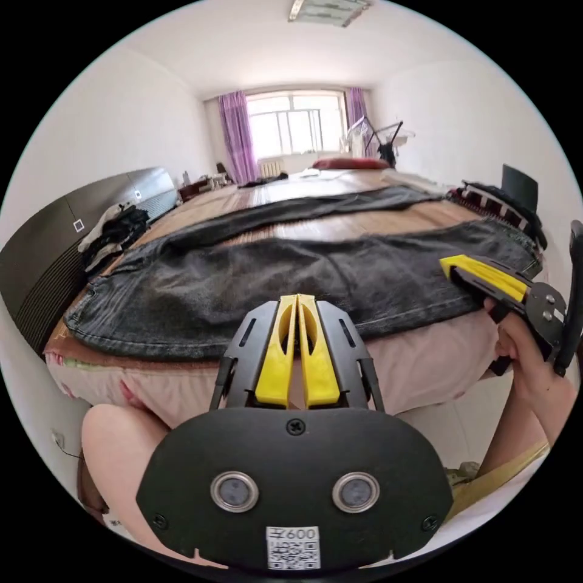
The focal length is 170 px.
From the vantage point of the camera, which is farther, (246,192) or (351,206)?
(246,192)

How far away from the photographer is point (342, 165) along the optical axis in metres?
1.35

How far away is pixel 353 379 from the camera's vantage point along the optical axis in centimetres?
6.7

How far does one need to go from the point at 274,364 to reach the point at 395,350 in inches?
6.76

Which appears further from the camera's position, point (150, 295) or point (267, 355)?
point (150, 295)

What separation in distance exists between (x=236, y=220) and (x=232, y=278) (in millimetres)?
295

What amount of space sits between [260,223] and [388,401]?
521 millimetres

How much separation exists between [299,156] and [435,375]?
495.3cm

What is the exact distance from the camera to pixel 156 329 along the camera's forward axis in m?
0.23

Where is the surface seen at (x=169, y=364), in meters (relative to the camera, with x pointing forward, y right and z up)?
(0.188, -0.171, -0.092)

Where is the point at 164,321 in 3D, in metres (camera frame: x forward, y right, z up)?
(0.238, -0.217, -0.041)

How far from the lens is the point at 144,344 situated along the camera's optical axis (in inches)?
7.85

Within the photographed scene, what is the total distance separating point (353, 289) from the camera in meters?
0.24

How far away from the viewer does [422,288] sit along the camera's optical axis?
225mm

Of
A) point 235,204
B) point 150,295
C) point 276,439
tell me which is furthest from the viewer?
point 235,204

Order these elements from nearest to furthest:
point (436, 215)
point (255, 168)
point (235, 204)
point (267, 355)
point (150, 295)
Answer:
point (267, 355)
point (150, 295)
point (436, 215)
point (235, 204)
point (255, 168)

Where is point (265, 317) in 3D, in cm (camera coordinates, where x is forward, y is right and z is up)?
(10.0, -1.7, -1.2)

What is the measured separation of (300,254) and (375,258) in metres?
0.14

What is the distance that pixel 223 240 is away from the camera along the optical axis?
0.45 meters

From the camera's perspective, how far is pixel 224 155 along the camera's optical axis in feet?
10.21

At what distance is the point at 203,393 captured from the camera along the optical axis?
0.18 metres

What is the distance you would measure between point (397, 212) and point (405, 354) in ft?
1.78

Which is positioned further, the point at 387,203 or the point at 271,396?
the point at 387,203
